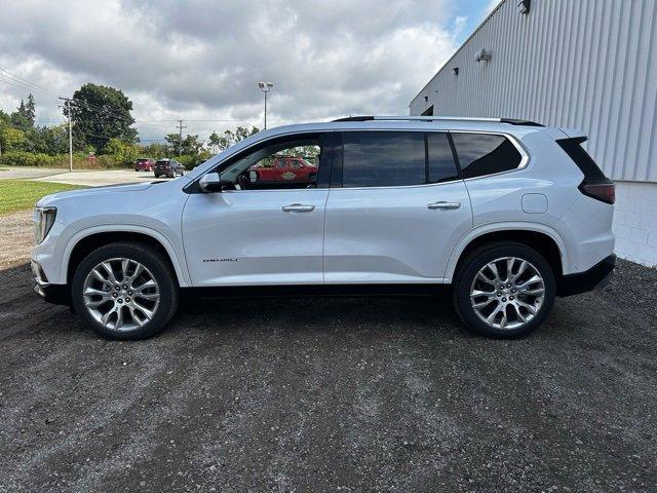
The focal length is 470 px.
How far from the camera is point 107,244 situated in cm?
398

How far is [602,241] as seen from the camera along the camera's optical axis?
4.03 metres

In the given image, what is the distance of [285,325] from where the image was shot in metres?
4.48

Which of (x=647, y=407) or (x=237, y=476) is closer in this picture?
(x=237, y=476)

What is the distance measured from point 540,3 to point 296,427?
10.2m

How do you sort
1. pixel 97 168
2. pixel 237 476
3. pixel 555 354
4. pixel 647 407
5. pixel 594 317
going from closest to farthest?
pixel 237 476, pixel 647 407, pixel 555 354, pixel 594 317, pixel 97 168

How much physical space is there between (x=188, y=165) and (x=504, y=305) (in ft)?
199

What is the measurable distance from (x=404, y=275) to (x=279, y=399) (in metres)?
1.52

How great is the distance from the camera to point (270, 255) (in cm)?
393

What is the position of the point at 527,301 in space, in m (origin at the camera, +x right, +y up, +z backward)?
(1.72, -0.48, -4.09)

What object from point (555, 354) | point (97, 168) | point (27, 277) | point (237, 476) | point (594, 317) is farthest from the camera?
point (97, 168)

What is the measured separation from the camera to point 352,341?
409cm

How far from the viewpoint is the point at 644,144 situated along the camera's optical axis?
21.9 ft

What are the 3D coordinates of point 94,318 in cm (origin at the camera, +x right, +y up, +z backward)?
(-198, -61, -400)

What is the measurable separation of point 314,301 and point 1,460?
3.23m

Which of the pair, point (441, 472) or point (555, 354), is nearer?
point (441, 472)

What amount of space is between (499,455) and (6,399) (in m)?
3.12

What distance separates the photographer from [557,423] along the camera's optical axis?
9.43 ft

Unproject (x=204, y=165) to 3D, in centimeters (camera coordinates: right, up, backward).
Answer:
(-107, 70, -407)

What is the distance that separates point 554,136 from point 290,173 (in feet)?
7.66

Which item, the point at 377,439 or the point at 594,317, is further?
the point at 594,317

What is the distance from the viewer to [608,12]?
23.9 feet

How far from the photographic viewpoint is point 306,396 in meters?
3.17
